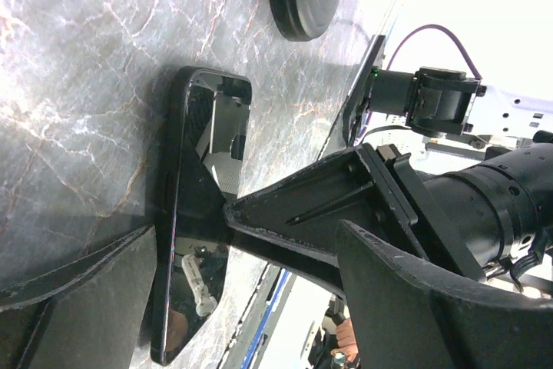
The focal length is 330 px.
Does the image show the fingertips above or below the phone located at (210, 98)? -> below
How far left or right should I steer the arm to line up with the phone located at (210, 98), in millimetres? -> left: 15
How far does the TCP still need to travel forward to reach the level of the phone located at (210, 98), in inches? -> 1.8
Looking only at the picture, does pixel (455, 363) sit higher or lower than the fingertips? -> lower
